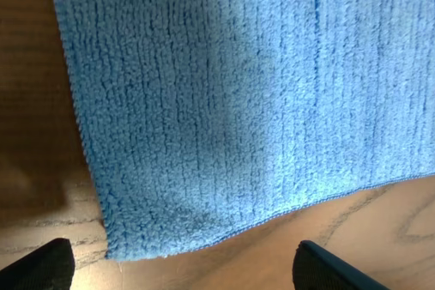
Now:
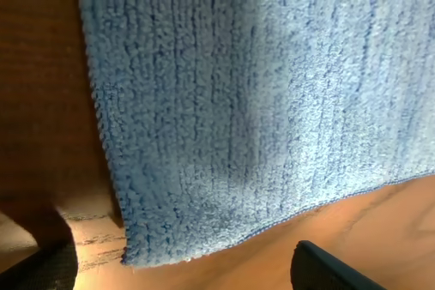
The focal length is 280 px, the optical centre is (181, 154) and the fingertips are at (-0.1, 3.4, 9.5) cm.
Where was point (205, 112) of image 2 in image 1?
[173, 130]
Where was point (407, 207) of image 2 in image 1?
[389, 211]
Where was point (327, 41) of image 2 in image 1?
[278, 66]
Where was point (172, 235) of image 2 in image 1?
[146, 233]
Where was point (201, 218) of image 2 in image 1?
[174, 220]
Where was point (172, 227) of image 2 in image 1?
[146, 226]
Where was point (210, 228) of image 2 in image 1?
[183, 229]
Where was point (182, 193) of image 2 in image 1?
[157, 199]
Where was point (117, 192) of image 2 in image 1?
[98, 197]
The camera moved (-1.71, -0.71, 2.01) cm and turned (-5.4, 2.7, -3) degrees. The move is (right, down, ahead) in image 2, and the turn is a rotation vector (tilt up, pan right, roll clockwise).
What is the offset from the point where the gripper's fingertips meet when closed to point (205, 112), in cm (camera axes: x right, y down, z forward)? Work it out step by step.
In image 1: (173, 130)
Lens distortion: small
Corrected for the turn = (173, 130) rotated by (5.4, -2.7, 3) degrees = (162, 102)
Parallax in x = 162 - 205 = -43 px
Pixels from centre = 162 - 181 = -19 px
Depth = (focal length · move right - pixels from centre · move ahead) / parallax = (280 · (-1.71) - (-19) · 2.01) / (-43) = (-478.8 - (-38.19)) / (-43) = -440.61 / (-43) = 10.2 cm
Right of the camera = (x - centre x) · depth / focal length = (205 - 181) · 10.2 / 280 = 0.9 cm
Down from the camera = (y - centre y) · depth / focal length = (112 - 154) · 10.2 / 280 = -1.5 cm
Offset = (right, down, depth) - fingertips = (0.9, -1.5, 10.2) - (-0.1, 3.4, 9.5) = (1.0, -4.9, 0.7) cm
Would the fingertips close on that exact spot? no
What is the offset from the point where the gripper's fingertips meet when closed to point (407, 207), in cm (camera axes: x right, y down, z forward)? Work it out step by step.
In image 1: (389, 211)
Lens distortion: small
Corrected for the turn = (389, 211) rotated by (5.4, -2.7, 3) degrees = (364, 192)
Parallax in x = 364 - 407 = -43 px
Pixels from centre = 364 - 181 = 183 px
Depth = (focal length · move right - pixels from centre · move ahead) / parallax = (280 · (-1.71) - 183 · 2.01) / (-43) = (-478.8 - 367.83) / (-43) = -846.63 / (-43) = 19.7 cm
Right of the camera ≈ 16.2 cm
Down from the camera ≈ 3.7 cm
Offset = (right, down, depth) - fingertips = (16.2, 3.7, 19.7) - (-0.1, 3.4, 9.5) = (16.3, 0.3, 10.2) cm
Would the fingertips close on that exact spot? no
